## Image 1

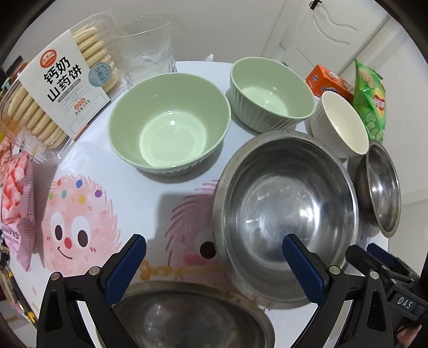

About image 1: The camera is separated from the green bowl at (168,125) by 19.7 centimeters.
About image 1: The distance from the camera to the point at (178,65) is 22.7 centimeters.
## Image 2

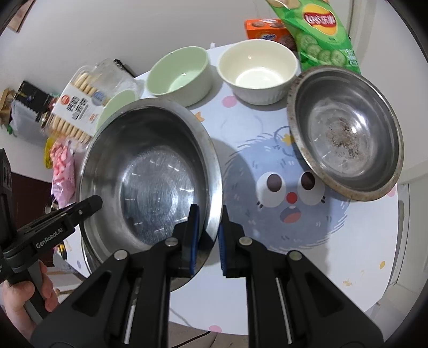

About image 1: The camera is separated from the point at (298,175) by 19.3 centimeters.
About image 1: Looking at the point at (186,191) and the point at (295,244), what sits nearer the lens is the point at (295,244).
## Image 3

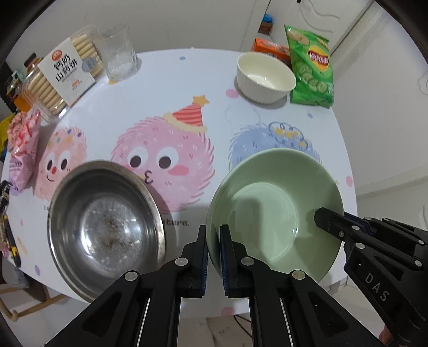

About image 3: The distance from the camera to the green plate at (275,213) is 15.7 centimeters.
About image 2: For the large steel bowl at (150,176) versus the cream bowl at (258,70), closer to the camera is the large steel bowl.
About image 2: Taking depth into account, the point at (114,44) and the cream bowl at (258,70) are 96.8 centimeters apart.
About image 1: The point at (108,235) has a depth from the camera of 15.9 centimeters.
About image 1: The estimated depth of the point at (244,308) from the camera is 11.1 centimeters.
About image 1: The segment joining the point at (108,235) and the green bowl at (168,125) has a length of 15.6 centimeters.
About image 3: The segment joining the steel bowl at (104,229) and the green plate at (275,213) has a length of 22.7 centimeters.
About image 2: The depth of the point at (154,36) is 68.2 centimeters.
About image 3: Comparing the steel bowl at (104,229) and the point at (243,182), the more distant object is the steel bowl at (104,229).
